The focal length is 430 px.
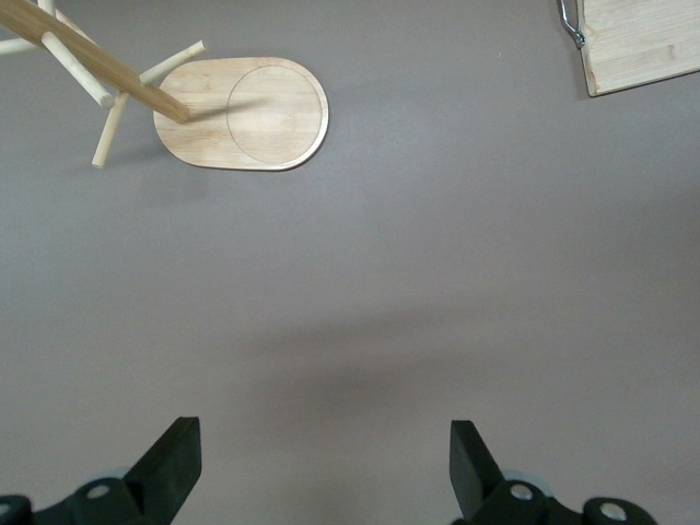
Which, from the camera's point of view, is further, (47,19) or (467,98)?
(467,98)

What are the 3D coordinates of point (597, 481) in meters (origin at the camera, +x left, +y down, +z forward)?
(-0.343, 0.301, 0.589)

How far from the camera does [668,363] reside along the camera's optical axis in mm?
568

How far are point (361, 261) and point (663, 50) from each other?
1.458 feet

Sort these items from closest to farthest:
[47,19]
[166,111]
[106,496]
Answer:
1. [106,496]
2. [47,19]
3. [166,111]

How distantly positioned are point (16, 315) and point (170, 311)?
209mm

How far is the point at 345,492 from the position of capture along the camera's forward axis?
0.595 m

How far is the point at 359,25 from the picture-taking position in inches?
20.46

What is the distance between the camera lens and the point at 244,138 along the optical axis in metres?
0.530

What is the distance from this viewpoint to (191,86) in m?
0.523

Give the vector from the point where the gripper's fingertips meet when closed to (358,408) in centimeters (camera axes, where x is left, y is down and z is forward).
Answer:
(-1.7, 13.1, 41.5)

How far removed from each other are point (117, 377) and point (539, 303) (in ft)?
1.901

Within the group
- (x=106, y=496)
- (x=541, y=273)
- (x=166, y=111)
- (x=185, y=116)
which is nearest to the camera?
(x=106, y=496)

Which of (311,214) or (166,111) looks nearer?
(166,111)

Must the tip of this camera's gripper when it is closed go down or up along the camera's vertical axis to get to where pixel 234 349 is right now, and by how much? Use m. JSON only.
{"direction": "down", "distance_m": 0.048}

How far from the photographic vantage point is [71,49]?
0.313m

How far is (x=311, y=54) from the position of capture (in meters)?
0.524

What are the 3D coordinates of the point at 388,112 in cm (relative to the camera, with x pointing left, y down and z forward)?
(-4.5, -19.5, 53.2)

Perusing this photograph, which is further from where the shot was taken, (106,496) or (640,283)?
(640,283)

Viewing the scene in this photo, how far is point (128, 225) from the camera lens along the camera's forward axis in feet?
1.810

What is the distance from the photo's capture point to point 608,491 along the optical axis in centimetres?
59.0

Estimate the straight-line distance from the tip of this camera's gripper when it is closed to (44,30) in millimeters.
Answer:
324

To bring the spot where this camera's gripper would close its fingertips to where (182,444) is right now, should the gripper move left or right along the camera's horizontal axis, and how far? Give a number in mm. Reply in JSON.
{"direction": "left", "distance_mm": 44}

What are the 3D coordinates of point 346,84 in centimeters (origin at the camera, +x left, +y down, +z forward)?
(0.9, -22.8, 52.8)

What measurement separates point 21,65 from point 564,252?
0.731 metres

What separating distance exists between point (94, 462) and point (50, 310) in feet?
0.730

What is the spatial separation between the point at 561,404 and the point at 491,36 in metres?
0.489
